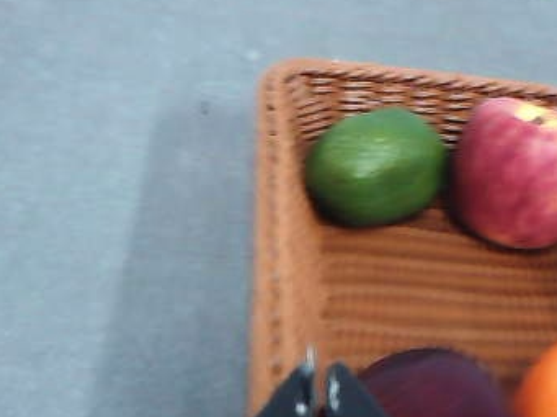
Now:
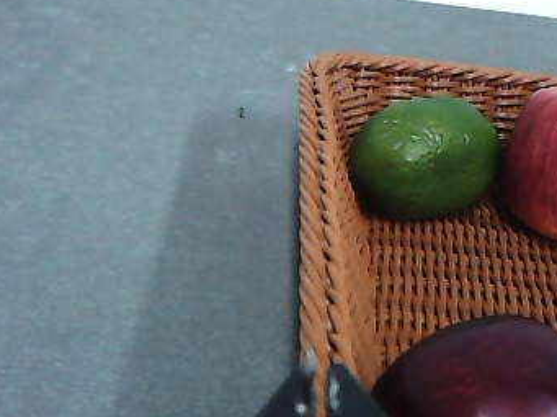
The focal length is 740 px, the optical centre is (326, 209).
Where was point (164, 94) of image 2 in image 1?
[128, 89]
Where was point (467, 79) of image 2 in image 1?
[419, 84]
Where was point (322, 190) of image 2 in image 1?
[272, 220]
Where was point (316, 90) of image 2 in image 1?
[270, 106]
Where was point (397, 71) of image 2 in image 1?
[352, 77]
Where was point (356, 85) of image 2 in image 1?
[313, 92]
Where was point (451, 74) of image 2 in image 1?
[404, 80]
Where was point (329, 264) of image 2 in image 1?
[277, 301]
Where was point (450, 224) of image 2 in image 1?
[399, 228]
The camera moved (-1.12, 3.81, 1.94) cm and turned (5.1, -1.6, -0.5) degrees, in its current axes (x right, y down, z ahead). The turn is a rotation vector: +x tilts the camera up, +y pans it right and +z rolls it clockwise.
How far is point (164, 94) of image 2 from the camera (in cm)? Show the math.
Same point in image 1: (128, 89)
Lens distortion: small
With the camera's turn undone = (128, 89) rotated by (-5.1, 1.6, 0.5) degrees = (153, 155)
Shift in y = 155 − 94 = 61 px
Pixels from centre = 155 − 209 = -54 px
Depth = (focal length × move down − pixels from centre × move ahead) ÷ shift = (740 × 3.81 − (-54) × 1.94) ÷ 61 = (2819.4 − (-104.76)) ÷ 61 = 2924.16 ÷ 61 = 47.9 cm
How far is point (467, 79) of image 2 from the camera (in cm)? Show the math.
Same point in image 1: (419, 84)
Lens distortion: small
With the camera's turn undone = (419, 84) rotated by (-5.1, 1.6, 0.5) degrees = (440, 151)
Shift in y = 151 − 79 = 72 px
Pixels from centre = 151 − 209 = -58 px
Depth = (focal length × move down − pixels from centre × move ahead) ÷ shift = (740 × 3.81 − (-58) × 1.94) ÷ 72 = (2819.4 − (-112.52)) ÷ 72 = 2931.92 ÷ 72 = 40.7 cm
